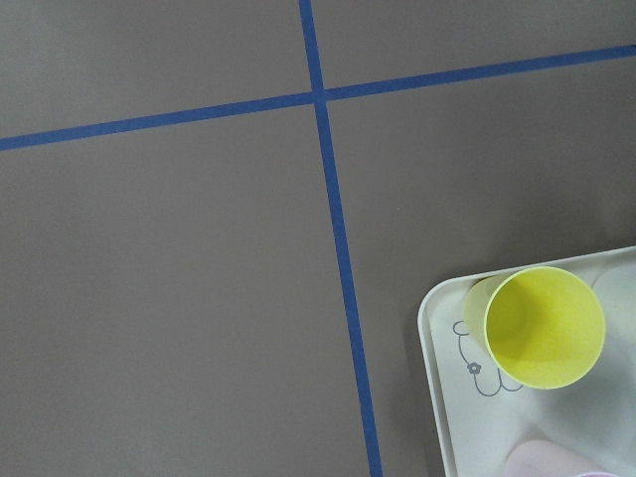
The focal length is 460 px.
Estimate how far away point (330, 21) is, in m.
0.386
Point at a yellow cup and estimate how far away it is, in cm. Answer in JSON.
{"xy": [544, 326], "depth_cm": 35.2}
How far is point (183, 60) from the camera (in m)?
0.386
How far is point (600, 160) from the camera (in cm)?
38.1
